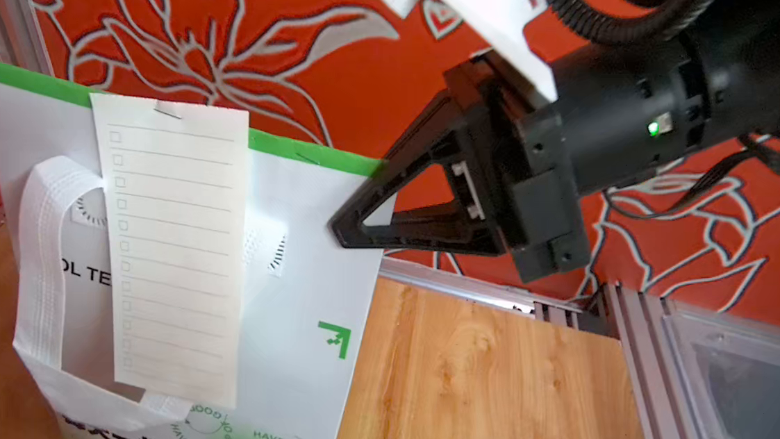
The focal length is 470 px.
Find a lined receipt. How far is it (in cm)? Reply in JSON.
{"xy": [173, 162], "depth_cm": 21.9}
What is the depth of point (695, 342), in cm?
56.8
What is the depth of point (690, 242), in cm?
55.0
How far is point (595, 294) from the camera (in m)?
0.62
